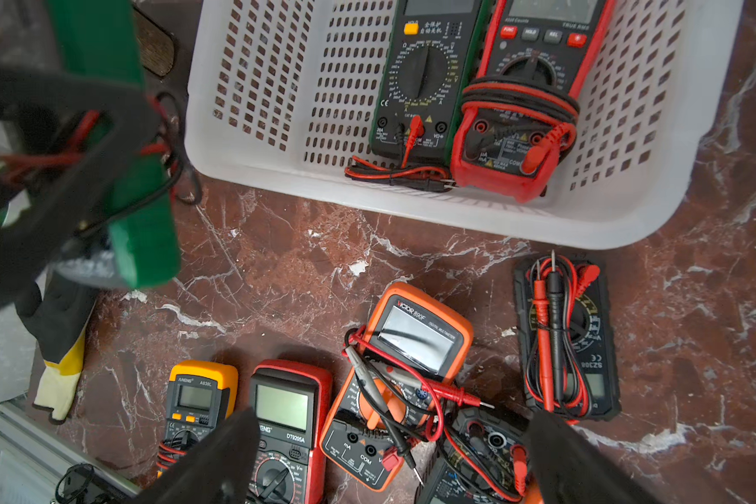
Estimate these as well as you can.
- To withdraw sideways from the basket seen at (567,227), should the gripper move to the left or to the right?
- Left.
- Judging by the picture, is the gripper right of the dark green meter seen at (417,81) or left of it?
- Left.
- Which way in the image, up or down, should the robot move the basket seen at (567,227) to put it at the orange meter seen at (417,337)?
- Down.
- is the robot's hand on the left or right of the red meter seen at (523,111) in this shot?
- Left.
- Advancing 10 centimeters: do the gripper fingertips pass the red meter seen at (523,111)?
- No.
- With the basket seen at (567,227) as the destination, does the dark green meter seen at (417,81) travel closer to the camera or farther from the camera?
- Closer.
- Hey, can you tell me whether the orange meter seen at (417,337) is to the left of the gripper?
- No.
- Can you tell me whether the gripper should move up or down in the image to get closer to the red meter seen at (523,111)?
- Up.
